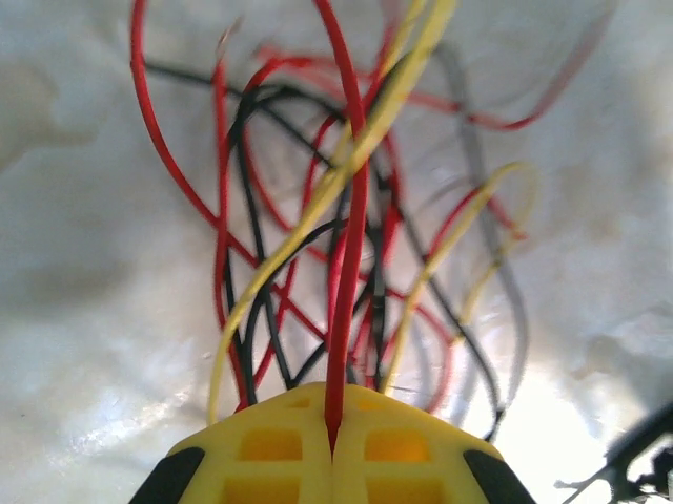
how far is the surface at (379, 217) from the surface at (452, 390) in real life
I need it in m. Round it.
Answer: It's about 0.10 m.
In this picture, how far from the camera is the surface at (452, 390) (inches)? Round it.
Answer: Somewhere near 8 in.
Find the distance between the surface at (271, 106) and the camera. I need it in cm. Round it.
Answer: The camera is 15 cm from the surface at (271, 106).
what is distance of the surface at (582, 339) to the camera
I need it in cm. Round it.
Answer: About 24 cm.
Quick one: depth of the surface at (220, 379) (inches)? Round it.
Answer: It's roughly 6 in from the lens.
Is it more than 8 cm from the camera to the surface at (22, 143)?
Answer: yes
